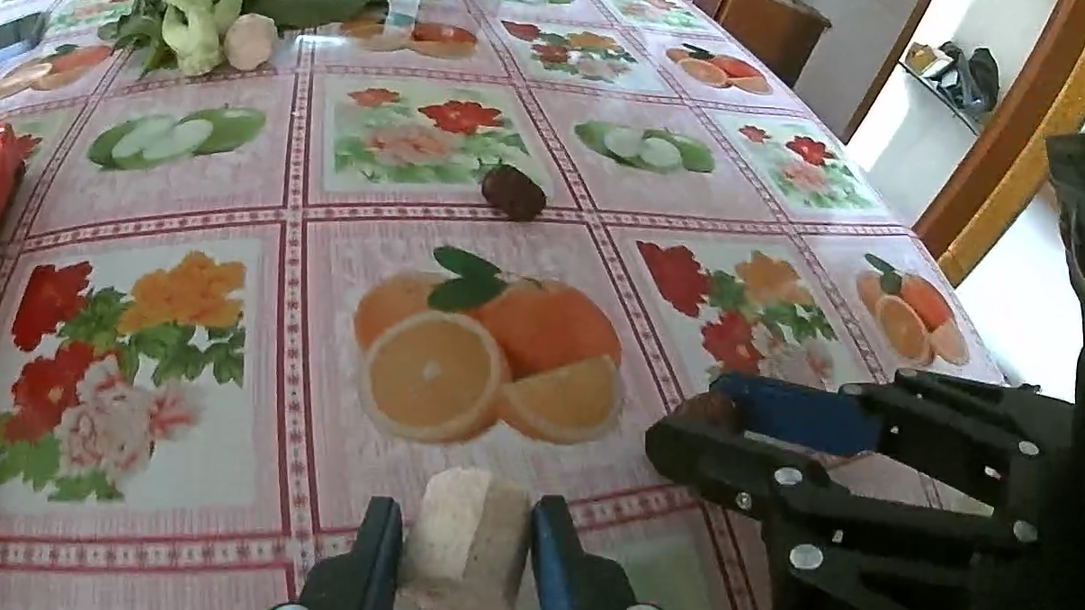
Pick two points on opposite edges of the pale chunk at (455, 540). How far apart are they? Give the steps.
Real span ≈ 2.4 cm
Edges: (411, 529), (525, 558)
Span in pixels = √((525 - 411)² + (558 - 529)²) = 118 px
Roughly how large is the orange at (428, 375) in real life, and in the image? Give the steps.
Real span ≈ 4.1 cm
Edges: (365, 364), (498, 389)
Span in pixels = √((498 - 365)² + (389 - 364)²) = 135 px
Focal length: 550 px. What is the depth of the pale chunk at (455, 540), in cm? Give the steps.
Distance from the camera = focal length · real span / span in pixels = 550 · 2.4 / 118 = 11.2 cm
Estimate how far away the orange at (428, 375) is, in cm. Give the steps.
Distance from the camera = focal length · real span / span in pixels = 550 · 4.1 / 135 = 16.7 cm
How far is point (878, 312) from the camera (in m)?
0.22
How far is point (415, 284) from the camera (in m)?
0.18
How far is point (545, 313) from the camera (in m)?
0.19
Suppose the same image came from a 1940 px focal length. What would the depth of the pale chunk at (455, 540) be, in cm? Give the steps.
Distance from the camera = focal length · real span / span in pixels = 1940 · 2.4 / 118 = 39.5 cm
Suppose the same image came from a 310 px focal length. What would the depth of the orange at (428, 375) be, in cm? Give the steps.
Distance from the camera = focal length · real span / span in pixels = 310 · 4.1 / 135 = 9.4 cm
